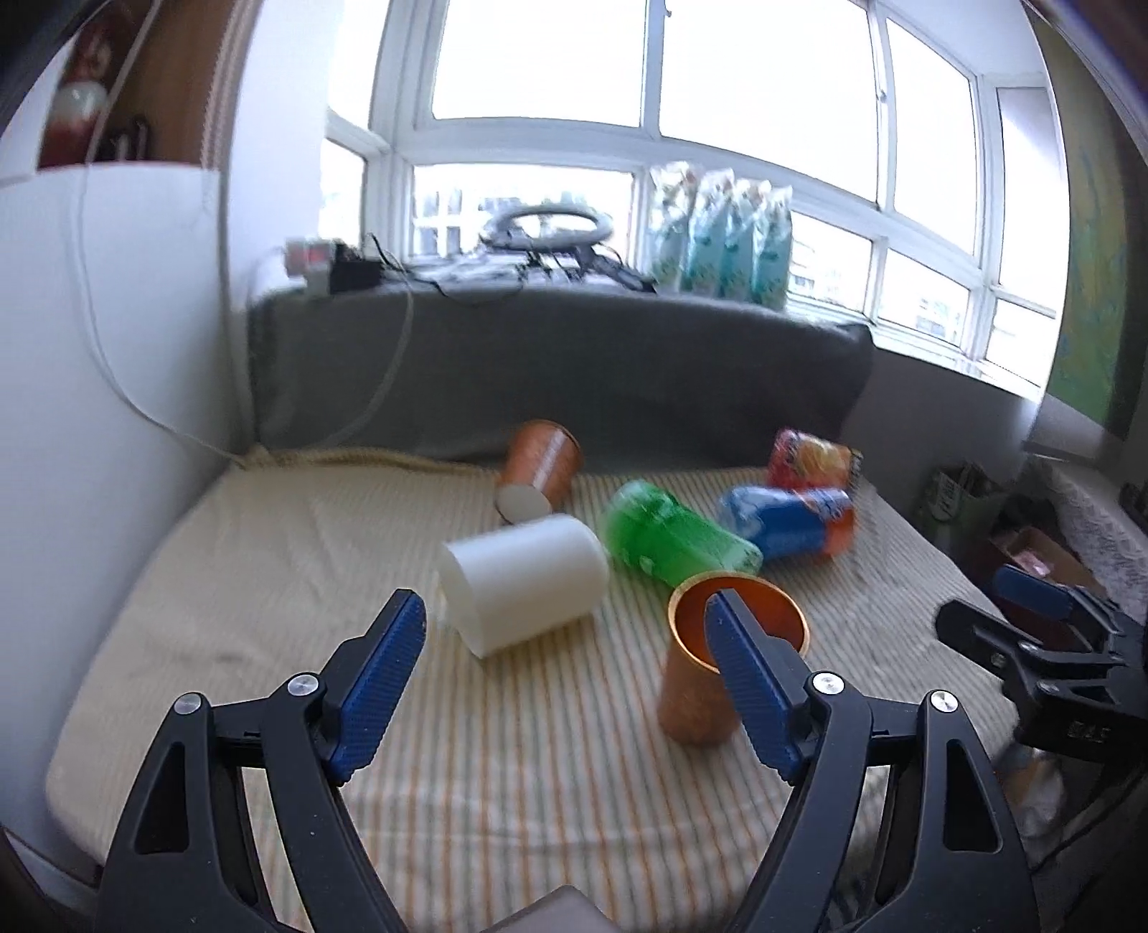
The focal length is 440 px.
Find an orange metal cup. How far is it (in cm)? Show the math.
Location: (544, 458)
Edge pixels: (506, 461), (569, 490)
Apparent span = sqrt((569 - 506)^2 + (490 - 461)^2) = 69 px
Actual span ≈ 6.1 cm
Distance from the camera = focal length * actual span / apparent span = 440 * 6.1 / 69 = 38.9 cm
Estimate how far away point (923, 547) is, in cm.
37.2
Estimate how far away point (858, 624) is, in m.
0.286
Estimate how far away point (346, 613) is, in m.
0.279
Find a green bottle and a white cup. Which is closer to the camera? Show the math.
Green bottle: at (647, 530), depth ≈ 31.7 cm
White cup: at (511, 584), depth ≈ 24.5 cm
Comparison: 24.5 < 31.7
Closer to the camera: white cup
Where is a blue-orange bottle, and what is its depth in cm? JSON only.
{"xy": [787, 522], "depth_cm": 33.3}
